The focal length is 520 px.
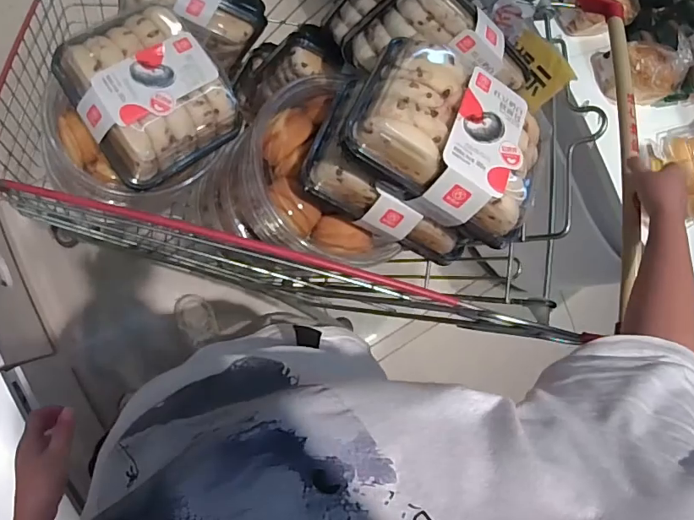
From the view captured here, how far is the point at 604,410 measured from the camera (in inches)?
10.83

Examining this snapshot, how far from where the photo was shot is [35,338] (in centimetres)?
103.1

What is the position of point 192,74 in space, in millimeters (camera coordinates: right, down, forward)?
(-162, -203, 519)

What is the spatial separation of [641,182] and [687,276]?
0.459 feet

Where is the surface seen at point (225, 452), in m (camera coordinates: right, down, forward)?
(-0.064, 0.103, 0.258)

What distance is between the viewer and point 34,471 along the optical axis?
377mm

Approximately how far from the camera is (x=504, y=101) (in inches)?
19.34

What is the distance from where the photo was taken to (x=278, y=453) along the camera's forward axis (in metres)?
0.248

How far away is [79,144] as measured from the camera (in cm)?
54.6

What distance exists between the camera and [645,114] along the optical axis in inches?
42.49

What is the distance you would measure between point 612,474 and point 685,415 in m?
0.112

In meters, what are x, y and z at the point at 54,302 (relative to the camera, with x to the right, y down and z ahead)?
(-0.722, 0.098, 1.141)

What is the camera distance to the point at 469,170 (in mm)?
453

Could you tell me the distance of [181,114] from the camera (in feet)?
1.691
